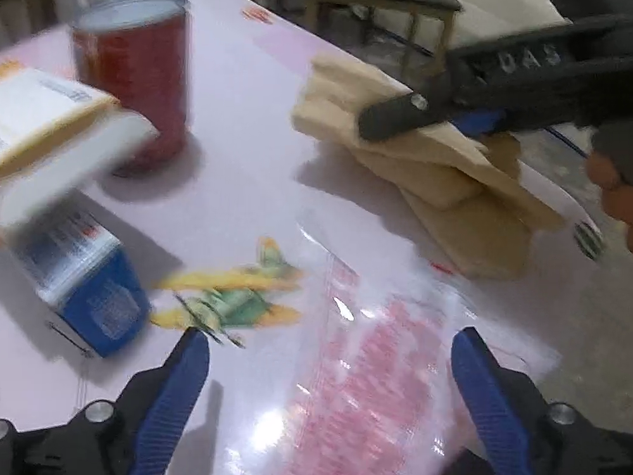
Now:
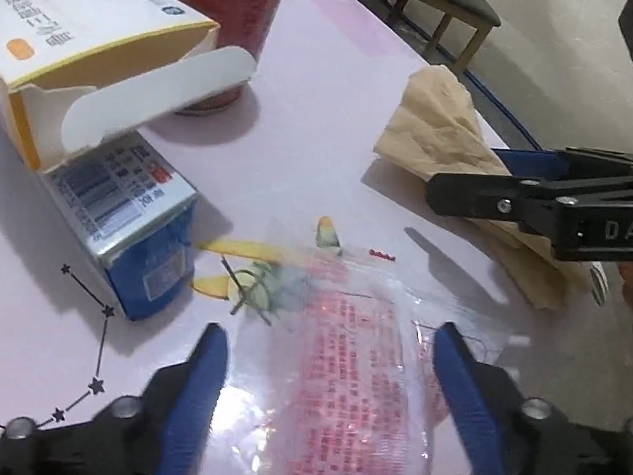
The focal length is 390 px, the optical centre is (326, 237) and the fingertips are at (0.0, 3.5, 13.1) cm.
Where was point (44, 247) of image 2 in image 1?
[30, 310]
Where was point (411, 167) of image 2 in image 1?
[340, 132]
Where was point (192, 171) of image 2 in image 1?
[146, 224]
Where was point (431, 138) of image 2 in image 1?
[344, 95]
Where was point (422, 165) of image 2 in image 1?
[347, 125]
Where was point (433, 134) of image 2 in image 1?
[345, 91]
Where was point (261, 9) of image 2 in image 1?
[167, 71]
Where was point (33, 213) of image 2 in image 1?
[17, 284]
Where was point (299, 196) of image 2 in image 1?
[245, 225]
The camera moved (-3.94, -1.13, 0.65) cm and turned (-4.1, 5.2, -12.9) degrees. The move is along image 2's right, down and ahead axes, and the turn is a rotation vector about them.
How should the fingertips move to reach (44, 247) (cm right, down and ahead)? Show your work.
In image 1: (30, 310)
Lens distortion: too large to triangulate
Depth ~ 11.6 cm
Right of the camera ~ -10.3 cm
Down from the camera ~ 0.4 cm
From the fingertips = (right, down, depth) - fingertips = (-10.3, 0.4, 11.6) - (0.0, 3.5, 13.1) = (-10.3, -3.1, -1.5) cm
Would closing now pinch that exact spot? no
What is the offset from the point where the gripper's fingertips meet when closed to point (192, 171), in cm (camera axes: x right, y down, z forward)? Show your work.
In image 1: (146, 224)
Lens distortion: too large to triangulate
Depth ~ 15.5 cm
Right of the camera ~ -5.6 cm
Down from the camera ~ -2.7 cm
From the fingertips = (right, down, depth) - fingertips = (-5.6, -2.7, 15.5) - (0.0, 3.5, 13.1) = (-5.6, -6.2, 2.4) cm
Would closing now pinch that exact spot? no
